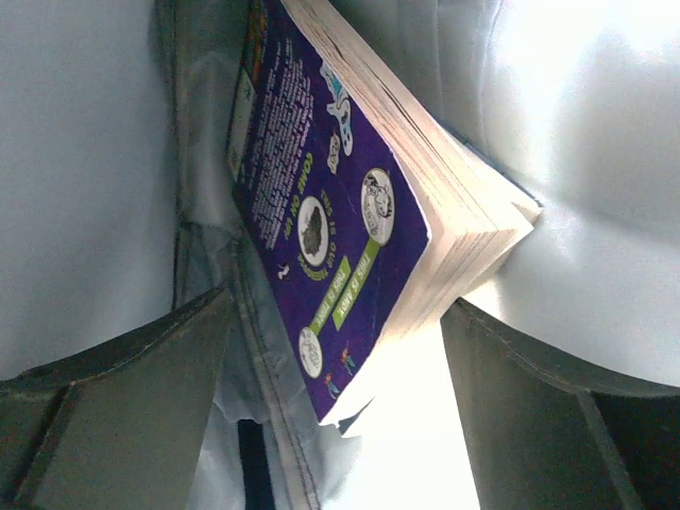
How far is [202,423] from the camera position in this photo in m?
0.12

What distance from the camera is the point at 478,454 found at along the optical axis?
111 mm

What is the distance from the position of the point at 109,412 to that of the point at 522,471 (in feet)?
0.27

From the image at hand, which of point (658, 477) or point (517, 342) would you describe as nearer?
point (658, 477)

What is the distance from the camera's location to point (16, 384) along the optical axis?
2.59 inches

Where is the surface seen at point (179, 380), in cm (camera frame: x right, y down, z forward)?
(-4.2, 3.2, 10.6)

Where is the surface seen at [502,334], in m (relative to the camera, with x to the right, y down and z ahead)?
(0.040, 0.020, 0.104)

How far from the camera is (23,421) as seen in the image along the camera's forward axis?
5.4 cm

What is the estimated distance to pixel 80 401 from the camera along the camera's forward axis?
6.6 centimetres

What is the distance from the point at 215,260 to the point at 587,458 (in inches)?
12.05

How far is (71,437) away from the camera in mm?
64

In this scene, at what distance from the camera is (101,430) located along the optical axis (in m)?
0.07

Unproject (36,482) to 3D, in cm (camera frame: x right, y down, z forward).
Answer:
(-4.5, 3.4, 6.1)

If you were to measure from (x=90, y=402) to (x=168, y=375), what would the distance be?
0.03 m

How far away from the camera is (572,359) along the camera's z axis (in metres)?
0.09

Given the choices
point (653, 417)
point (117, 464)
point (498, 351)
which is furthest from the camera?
point (498, 351)

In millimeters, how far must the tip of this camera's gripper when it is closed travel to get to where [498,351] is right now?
66

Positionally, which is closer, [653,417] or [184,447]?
[653,417]

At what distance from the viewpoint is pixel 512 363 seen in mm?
90

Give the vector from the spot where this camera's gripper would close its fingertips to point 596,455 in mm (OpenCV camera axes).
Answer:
(41, 12, -88)

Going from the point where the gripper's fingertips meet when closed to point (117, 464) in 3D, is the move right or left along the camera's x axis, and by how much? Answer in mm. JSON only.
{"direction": "left", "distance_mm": 39}

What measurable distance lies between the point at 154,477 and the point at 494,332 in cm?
8.7

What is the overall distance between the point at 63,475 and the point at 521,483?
8.5cm

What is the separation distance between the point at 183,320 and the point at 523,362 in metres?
0.09

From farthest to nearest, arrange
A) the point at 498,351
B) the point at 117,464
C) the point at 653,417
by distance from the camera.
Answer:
the point at 498,351, the point at 117,464, the point at 653,417
